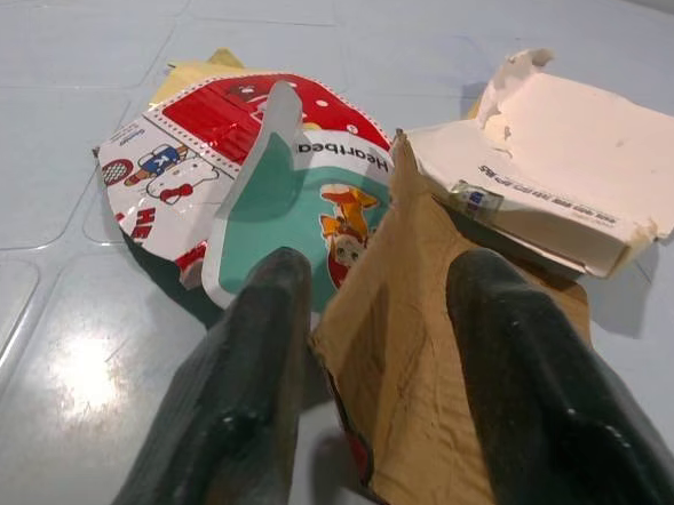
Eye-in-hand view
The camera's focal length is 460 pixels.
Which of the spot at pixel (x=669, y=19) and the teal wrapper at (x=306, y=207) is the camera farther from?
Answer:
spot at pixel (x=669, y=19)
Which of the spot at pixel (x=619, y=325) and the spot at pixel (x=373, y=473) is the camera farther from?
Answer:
spot at pixel (x=619, y=325)
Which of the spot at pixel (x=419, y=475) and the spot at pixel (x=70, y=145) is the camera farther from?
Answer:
spot at pixel (x=70, y=145)
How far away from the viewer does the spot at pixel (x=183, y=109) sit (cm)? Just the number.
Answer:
19.5
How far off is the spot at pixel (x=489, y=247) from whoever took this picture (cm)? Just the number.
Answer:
18.4
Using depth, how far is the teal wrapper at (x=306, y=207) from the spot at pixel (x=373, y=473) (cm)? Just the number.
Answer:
8.0
